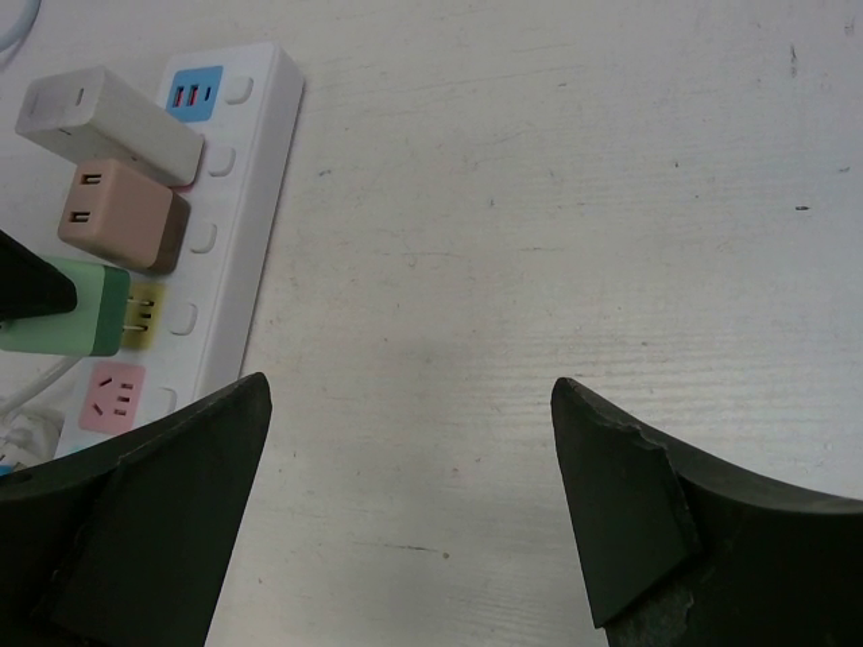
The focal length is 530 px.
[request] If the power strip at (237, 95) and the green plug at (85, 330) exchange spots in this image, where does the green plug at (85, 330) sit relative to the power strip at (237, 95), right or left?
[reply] right
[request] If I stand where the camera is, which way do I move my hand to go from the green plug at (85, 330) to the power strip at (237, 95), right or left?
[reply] right
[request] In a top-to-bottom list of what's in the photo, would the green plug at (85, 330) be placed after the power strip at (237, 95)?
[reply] yes
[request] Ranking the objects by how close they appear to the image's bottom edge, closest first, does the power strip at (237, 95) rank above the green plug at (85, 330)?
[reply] no
